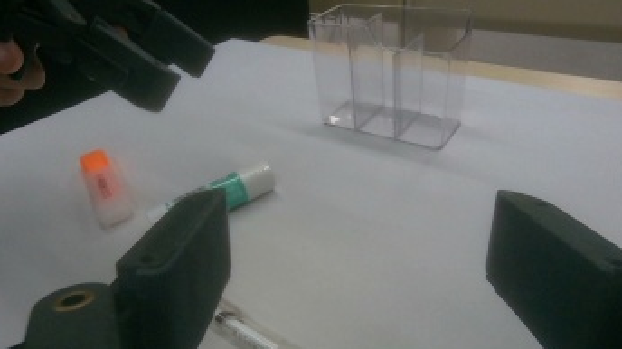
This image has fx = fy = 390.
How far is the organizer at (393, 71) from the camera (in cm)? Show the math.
Physical span ≈ 11.5 cm
Opposite edges: (382, 136), (392, 6)
Span in pixels = √((392 − 382)² + (136 − 6)²) = 130 px
Distance from the camera = focal length × physical span / span in pixels = 390 × 11.5 / 130 = 34.5 cm
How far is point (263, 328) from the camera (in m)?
0.222
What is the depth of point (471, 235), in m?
0.260
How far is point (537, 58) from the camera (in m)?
1.542
